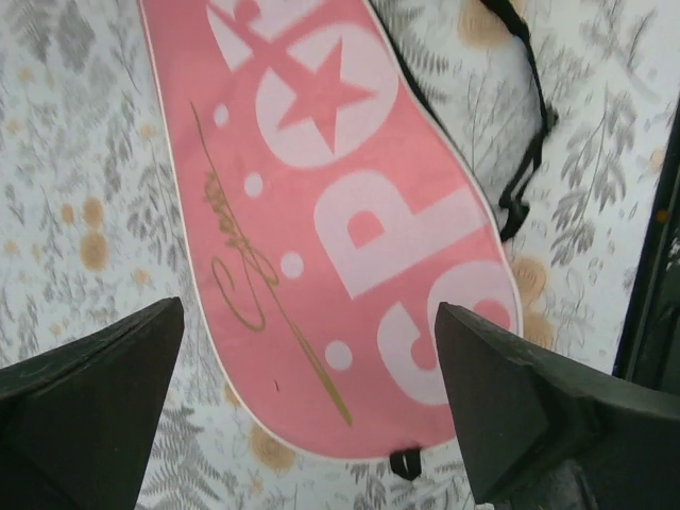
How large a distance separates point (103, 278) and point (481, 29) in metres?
0.404

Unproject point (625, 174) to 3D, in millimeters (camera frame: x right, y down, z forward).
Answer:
(173, -49, 286)

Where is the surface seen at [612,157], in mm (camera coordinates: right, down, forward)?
(166, -59, 288)

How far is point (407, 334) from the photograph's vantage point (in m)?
0.305

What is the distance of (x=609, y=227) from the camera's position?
290 millimetres

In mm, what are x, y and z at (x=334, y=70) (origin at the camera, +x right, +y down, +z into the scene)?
(-5, -126, 313)

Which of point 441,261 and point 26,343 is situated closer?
point 441,261

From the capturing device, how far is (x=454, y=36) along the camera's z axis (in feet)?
1.044

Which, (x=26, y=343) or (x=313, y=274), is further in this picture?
(x=26, y=343)

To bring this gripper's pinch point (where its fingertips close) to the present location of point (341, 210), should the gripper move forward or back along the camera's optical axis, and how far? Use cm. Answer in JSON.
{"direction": "forward", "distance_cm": 16.4}

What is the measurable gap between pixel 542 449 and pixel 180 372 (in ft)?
1.282

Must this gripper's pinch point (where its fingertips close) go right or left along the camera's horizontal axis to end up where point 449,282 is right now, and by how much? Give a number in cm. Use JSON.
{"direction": "right", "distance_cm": 8.0}

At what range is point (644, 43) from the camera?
279 millimetres

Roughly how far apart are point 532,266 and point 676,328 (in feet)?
0.279

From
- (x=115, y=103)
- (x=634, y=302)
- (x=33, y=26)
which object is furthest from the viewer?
(x=33, y=26)

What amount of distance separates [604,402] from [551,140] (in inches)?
10.31

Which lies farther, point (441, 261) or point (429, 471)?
point (429, 471)

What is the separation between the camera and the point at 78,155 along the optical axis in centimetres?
45.6

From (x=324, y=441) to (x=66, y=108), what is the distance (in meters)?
0.419

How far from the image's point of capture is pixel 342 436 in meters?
0.327

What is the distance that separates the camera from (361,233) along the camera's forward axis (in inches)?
12.17

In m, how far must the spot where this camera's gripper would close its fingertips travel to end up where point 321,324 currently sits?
0.180

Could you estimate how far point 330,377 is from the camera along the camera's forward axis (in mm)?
326

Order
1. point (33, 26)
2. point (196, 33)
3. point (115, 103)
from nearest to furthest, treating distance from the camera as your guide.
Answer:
point (196, 33) < point (115, 103) < point (33, 26)

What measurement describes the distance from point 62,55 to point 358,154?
36.6 cm

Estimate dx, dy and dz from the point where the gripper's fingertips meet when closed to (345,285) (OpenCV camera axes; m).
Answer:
(0.014, 0.001, 0.167)

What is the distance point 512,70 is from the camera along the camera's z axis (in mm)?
306
